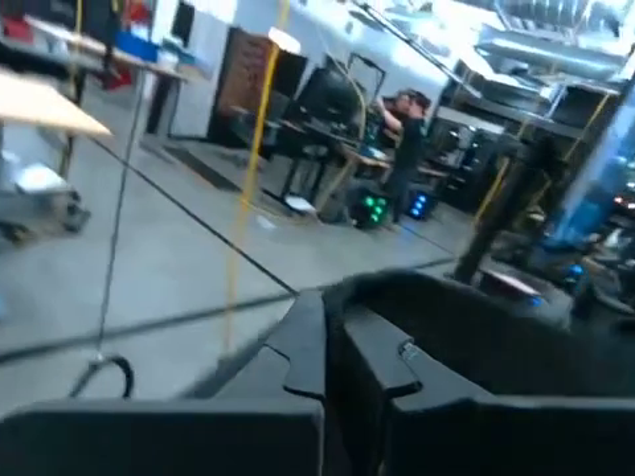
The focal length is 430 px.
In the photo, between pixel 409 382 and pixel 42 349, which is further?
pixel 42 349

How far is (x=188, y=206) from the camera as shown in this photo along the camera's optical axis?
13.193 ft

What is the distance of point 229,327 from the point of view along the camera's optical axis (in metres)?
2.545

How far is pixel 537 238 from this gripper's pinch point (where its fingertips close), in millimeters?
944

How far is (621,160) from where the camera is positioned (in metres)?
1.007

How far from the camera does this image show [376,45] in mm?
5544

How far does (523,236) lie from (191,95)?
515.9 centimetres

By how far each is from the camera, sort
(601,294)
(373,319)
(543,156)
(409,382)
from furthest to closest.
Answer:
(543,156) → (601,294) → (373,319) → (409,382)

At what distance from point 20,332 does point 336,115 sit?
4.088m

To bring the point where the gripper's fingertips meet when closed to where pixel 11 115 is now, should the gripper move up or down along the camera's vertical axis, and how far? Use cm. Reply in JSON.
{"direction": "up", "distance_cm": 46.8}

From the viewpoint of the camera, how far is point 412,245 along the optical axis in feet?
17.647

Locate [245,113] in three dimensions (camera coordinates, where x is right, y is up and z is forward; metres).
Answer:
(-0.993, 1.703, 5.792)

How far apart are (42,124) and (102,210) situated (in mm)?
1847

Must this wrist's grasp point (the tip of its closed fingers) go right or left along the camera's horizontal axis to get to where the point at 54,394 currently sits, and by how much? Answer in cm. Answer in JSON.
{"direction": "left", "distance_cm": 105.4}

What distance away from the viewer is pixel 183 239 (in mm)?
3327

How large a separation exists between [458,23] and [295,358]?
6.276 m

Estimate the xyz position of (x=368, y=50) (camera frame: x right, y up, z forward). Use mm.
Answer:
(638, 2393, 5556)

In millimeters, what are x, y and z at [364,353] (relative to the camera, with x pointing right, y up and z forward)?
(8, -19, 71)

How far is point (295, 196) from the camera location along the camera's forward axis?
209.83 inches

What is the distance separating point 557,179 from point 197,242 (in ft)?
9.404

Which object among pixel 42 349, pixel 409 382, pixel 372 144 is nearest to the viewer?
pixel 409 382

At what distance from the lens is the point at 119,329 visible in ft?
6.875

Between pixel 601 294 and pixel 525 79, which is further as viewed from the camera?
pixel 525 79

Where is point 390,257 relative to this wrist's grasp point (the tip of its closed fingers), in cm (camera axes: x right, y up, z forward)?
(81.1, -19.6, 479.8)

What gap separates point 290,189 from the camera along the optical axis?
17.811 ft

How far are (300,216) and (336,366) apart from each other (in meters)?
4.986

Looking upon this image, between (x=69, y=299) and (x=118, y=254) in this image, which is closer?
(x=69, y=299)
